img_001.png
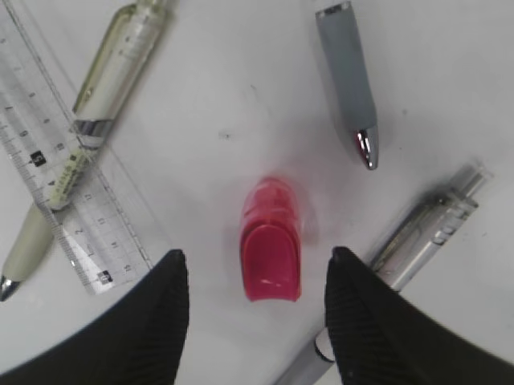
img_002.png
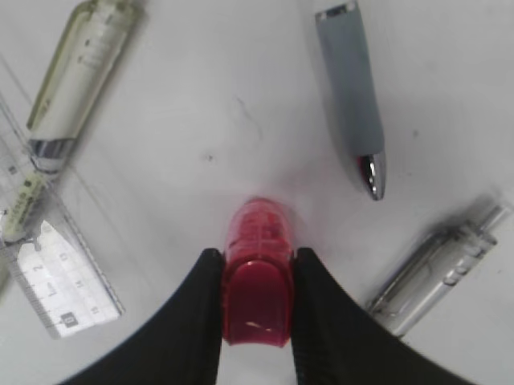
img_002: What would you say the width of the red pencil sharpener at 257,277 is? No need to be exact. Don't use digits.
eighteen millimetres
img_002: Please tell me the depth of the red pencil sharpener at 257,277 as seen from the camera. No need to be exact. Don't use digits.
one hundred millimetres
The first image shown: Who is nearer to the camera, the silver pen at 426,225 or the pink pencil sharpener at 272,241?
the pink pencil sharpener
